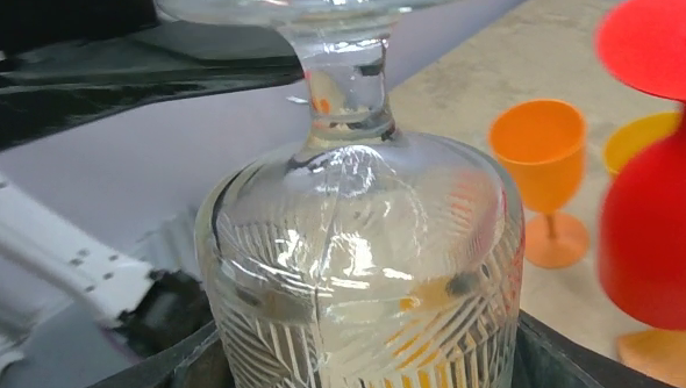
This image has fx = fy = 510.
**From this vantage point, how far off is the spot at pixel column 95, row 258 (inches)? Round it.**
Looks like 19 in.

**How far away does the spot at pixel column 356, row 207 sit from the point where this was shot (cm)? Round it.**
Estimated at 9 cm.

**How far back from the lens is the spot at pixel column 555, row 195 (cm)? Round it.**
44 cm.

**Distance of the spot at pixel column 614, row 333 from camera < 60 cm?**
yes

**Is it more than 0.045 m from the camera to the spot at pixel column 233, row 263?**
yes

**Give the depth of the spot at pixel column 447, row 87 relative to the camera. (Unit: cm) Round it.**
About 80 cm from the camera.

